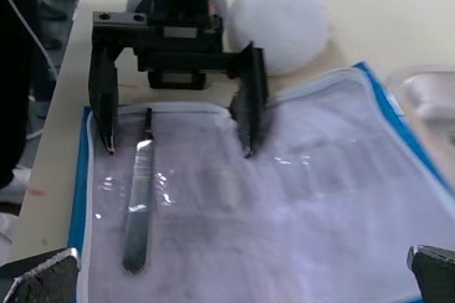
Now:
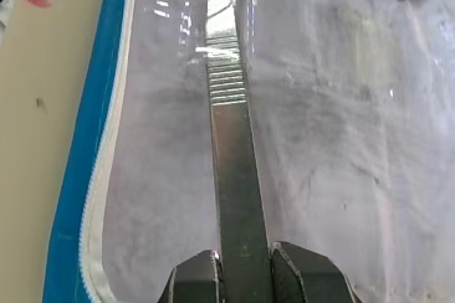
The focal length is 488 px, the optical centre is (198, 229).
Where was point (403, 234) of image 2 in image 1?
[259, 272]
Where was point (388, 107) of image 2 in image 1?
[242, 213]
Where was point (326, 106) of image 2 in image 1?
[206, 217]
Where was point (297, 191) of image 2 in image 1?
[195, 261]
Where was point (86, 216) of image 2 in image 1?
[78, 291]
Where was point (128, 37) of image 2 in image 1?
[91, 202]
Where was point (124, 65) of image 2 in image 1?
[90, 215]
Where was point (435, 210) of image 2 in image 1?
[276, 258]
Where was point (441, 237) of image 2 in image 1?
[282, 271]
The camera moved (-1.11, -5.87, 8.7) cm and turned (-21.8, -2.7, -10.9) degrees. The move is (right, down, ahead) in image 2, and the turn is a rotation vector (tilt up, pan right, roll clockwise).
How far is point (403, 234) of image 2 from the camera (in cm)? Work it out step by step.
Same point in image 1: (259, 272)
Lens distortion: small
Without the rotation = (259, 272) rotated by (21.8, 2.7, 10.9) degrees = (294, 97)
Parallax in y = 97 − 234 = -137 px
Pixels from centre = 97 − 229 = -132 px
Depth = (focal length × move down − pixels from centre × move ahead) ÷ parallax = (488 × (-5.87) − (-132) × 8.7) ÷ (-137) = (-2864.56 − (-1148.4)) ÷ (-137) = -1716.16 ÷ (-137) = 12.5 cm
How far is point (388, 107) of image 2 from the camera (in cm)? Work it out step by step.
Same point in image 1: (242, 213)
Lens distortion: small
Without the rotation = (242, 213) rotated by (21.8, 2.7, 10.9) degrees = (292, 28)
Parallax in x = 292 − 388 = -96 px
Pixels from centre = 292 − 198 = 94 px
Depth = (focal length × move right − pixels from centre × move ahead) ÷ parallax = (488 × (-1.11) − 94 × 8.7) ÷ (-96) = (-541.68 − 817.8) ÷ (-96) = -1359.48 ÷ (-96) = 14.2 cm
